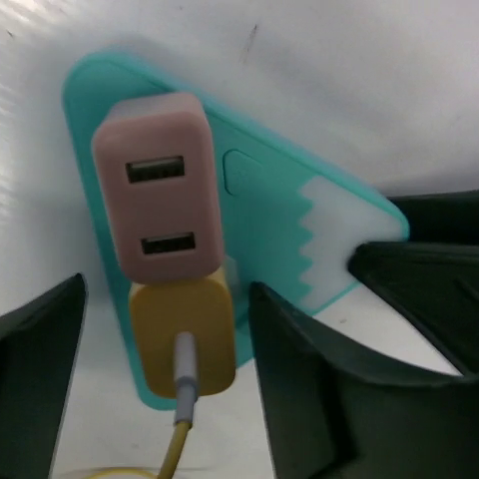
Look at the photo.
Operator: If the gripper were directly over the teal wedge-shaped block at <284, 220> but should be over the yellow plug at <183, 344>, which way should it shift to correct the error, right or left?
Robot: Left
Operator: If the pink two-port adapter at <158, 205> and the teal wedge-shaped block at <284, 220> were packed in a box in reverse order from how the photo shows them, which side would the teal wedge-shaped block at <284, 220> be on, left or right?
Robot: Left
